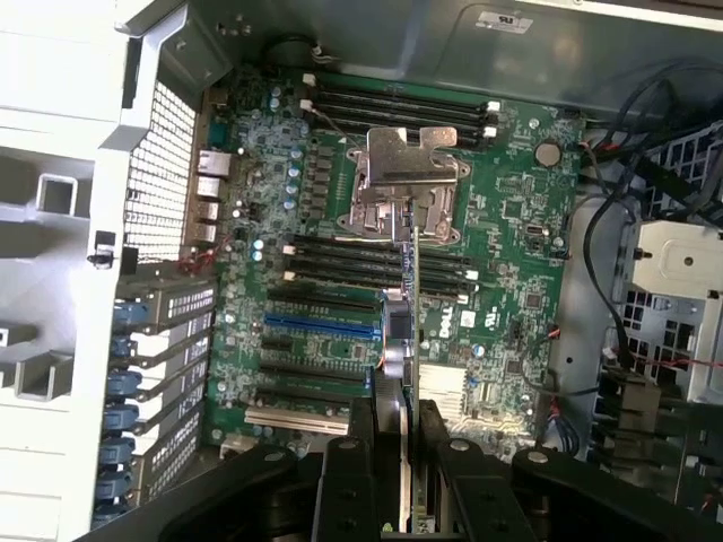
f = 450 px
Behind the spot at (78, 341), at a greater camera distance, sits the spot at (266, 225), by 15 cm.
A straight line from the spot at (266, 225) to the spot at (289, 428) would be 17 cm long.
Measured from the camera, the spot at (128, 315) is 25 cm away.
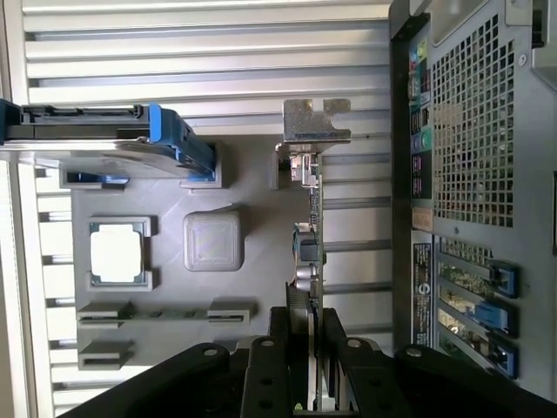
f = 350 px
A straight line from the spot at (382, 334) to the spot at (418, 320) would be 4 cm long.
Measured from the camera, the spot at (289, 138) is 14 cm away.
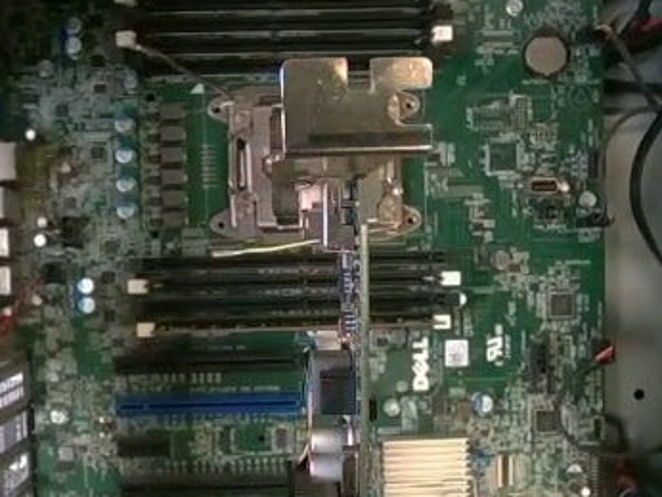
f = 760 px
A straight line from the spot at (446, 444) to the spot at (140, 199) would be 19 cm long.
Measured from the camera, the spot at (140, 199) is 36 cm away.
